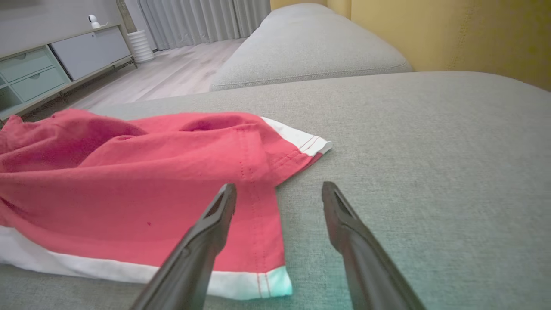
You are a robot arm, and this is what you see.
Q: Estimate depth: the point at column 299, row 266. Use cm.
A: 13.2 cm
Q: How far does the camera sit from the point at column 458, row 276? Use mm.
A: 116 mm
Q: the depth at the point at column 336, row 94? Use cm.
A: 29.5 cm
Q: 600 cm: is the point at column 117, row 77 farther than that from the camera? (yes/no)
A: No
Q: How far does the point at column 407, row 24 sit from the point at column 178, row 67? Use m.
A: 2.342 m
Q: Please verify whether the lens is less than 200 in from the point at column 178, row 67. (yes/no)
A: Yes
